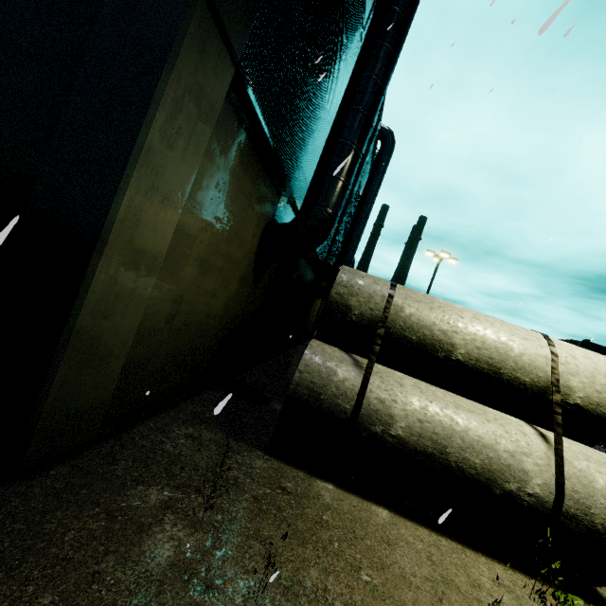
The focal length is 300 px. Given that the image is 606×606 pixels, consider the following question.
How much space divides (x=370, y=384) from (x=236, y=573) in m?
3.17

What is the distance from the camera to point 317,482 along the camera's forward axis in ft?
15.7

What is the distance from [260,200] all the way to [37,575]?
6.13 metres

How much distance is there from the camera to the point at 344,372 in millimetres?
5285

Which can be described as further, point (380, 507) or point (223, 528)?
point (380, 507)

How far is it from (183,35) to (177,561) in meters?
4.91

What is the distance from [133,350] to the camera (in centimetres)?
427

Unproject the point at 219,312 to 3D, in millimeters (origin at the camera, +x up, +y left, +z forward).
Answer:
(-216, 1819, 6578)

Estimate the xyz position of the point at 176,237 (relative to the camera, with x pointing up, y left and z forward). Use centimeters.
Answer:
(93, 178, 426)

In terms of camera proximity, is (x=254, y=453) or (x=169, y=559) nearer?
(x=169, y=559)

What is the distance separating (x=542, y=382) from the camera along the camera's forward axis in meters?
5.45

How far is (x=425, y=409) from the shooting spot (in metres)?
5.01

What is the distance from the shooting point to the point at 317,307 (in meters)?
24.9

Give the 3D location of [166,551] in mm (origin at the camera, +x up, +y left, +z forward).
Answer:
(-2261, 1244, 2756)

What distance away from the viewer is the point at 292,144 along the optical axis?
710cm

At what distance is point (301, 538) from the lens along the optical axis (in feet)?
11.5

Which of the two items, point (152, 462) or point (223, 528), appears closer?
point (223, 528)

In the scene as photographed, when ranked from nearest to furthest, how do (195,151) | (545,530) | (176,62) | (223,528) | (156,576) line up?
(156,576) < (176,62) < (223,528) < (195,151) < (545,530)

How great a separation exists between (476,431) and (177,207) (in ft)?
18.1

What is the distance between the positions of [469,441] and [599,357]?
136 inches

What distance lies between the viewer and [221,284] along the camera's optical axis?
6164 mm

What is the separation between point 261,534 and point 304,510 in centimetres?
83

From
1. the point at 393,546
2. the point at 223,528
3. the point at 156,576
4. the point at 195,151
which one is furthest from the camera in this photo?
the point at 393,546
